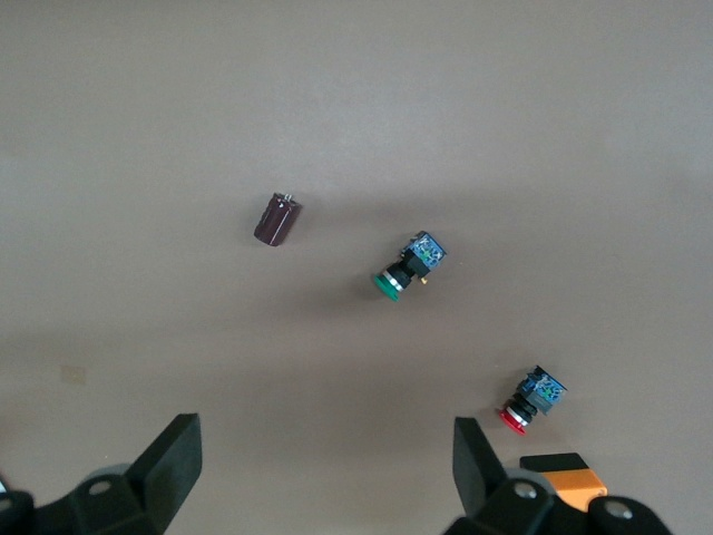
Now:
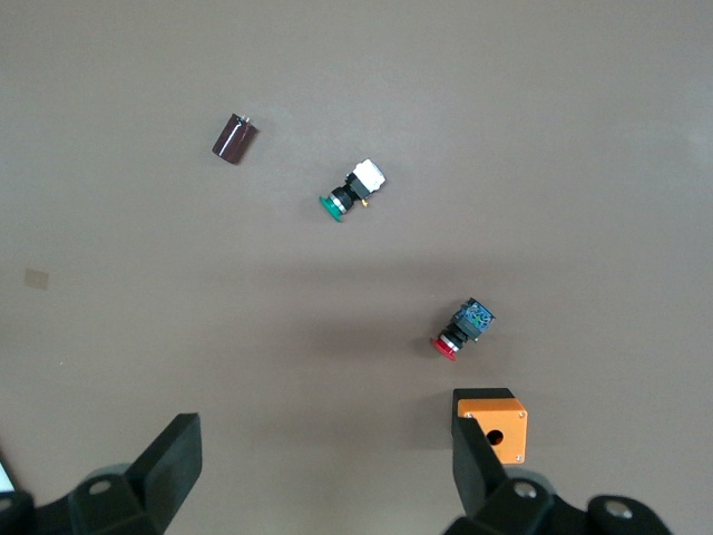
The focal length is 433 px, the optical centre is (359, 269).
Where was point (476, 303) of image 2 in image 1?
[545, 375]
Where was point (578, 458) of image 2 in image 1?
hidden
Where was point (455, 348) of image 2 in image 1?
[523, 422]
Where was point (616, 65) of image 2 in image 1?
[697, 110]
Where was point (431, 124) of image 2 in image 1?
[492, 188]
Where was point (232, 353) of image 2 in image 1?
[286, 437]
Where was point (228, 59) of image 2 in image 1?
[265, 132]
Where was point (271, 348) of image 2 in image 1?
[327, 429]
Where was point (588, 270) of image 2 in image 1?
[663, 330]
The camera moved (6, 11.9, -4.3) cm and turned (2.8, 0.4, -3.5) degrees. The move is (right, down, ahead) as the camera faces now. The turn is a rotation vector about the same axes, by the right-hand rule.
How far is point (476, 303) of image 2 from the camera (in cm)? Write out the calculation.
Same point in image 1: (545, 375)
Lens distortion: small
Corrected for the turn = (545, 375) rotated by (-2.8, -0.4, 3.5) degrees = (536, 409)
Parallax in y = 409 - 303 = 106 px
Pixels from centre = 409 - 269 = 140 px
Depth = (focal length * move down - pixels from centre * move ahead) / parallax = (433 * 11.9 - 140 * (-4.3)) / 106 = (5152.7 - (-602)) / 106 = 5754.7 / 106 = 54.3 cm
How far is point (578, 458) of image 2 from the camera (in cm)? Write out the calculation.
Same point in image 1: hidden, so can't triangulate
Estimated depth: about 59.6 cm
